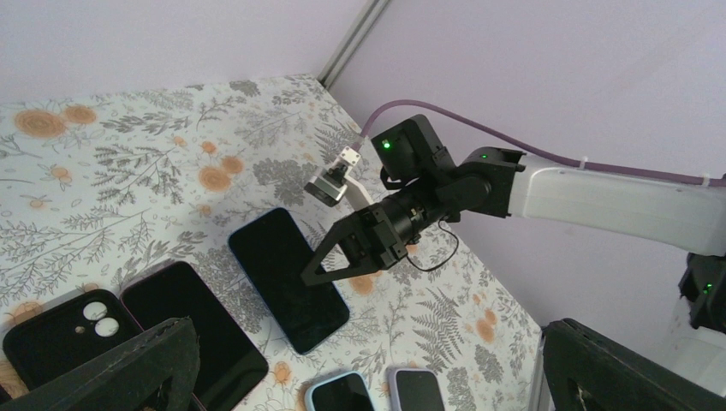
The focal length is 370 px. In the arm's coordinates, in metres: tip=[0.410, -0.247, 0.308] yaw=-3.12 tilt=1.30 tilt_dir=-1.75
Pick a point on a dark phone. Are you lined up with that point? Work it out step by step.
Dark phone: at (268, 244)
Spot straight below the gripper: below the image
Error right in the image ≈ 0.028 m
Error up in the image ≈ 0.198 m
Image right, in the arm's axes = (cos(yaw), sin(yaw)) = (cos(-3.12), sin(-3.12)) = (-1.000, -0.022)
Image up, in the arm's axes = (-sin(yaw), cos(yaw)) = (0.022, -1.000)
Move = error right × image right + error up × image up = 0.028 × (-1.000, -0.022) + 0.198 × (0.022, -1.000) = (-0.024, -0.199) m
New position = tip + move = (0.410, -0.247) + (-0.024, -0.199) = (0.386, -0.446) m
Length of the move = √((-0.024)² + (-0.199)²) = 0.200 m
Lined up (within 0.02 m)? 0.200 ≥ 0.02, so no
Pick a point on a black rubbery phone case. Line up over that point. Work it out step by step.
Black rubbery phone case: at (46, 348)
Spot straight below the gripper: below the image
Error right in the image ≈ -0.102 m
Error up in the image ≈ 0.079 m
Image right, in the arm's axes = (cos(yaw), sin(yaw)) = (cos(-3.12), sin(-3.12)) = (-1.000, -0.022)
Image up, in the arm's axes = (-sin(yaw), cos(yaw)) = (0.022, -1.000)
Move = error right × image right + error up × image up = -0.102 × (-1.000, -0.022) + 0.079 × (0.022, -1.000) = (0.104, -0.077) m
New position = tip + move = (0.410, -0.247) + (0.104, -0.077) = (0.514, -0.324) m
Length of the move = √(0.104² + (-0.077)²) = 0.129 m
Lined up already (within 0.02 m)? 0.129 ≥ 0.02, so no
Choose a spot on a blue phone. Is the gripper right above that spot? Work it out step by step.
Blue phone: at (339, 393)
Spot straight below the gripper: below the image
Error right in the image ≈ 0.157 m
Error up in the image ≈ 0.097 m
Image right, in the arm's axes = (cos(yaw), sin(yaw)) = (cos(-3.12), sin(-3.12)) = (-1.000, -0.022)
Image up, in the arm's axes = (-sin(yaw), cos(yaw)) = (0.022, -1.000)
Move = error right × image right + error up × image up = 0.157 × (-1.000, -0.022) + 0.097 × (0.022, -1.000) = (-0.155, -0.100) m
New position = tip + move = (0.410, -0.247) + (-0.155, -0.100) = (0.255, -0.347) m
Length of the move = √((-0.155)² + (-0.100)²) = 0.184 m
Lined up (within 0.02 m)? 0.184 ≥ 0.02, so no
